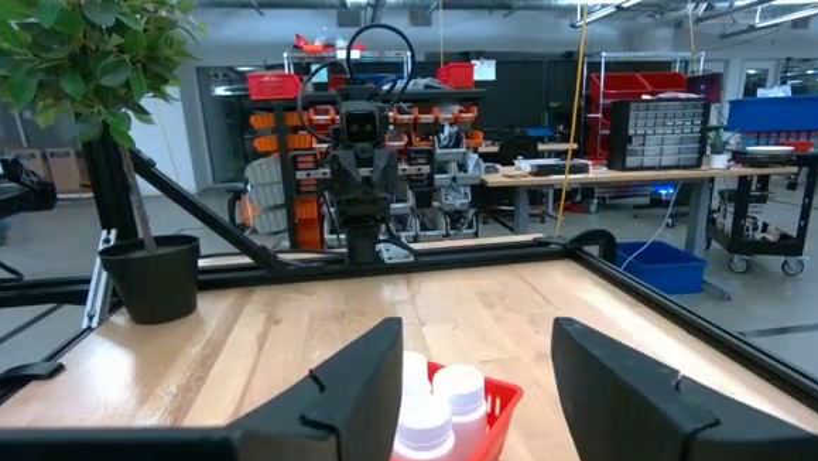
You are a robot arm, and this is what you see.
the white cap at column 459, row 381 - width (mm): 35
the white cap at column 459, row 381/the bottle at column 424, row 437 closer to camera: bottle
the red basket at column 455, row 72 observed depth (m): 2.22
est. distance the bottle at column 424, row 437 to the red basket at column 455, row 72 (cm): 220
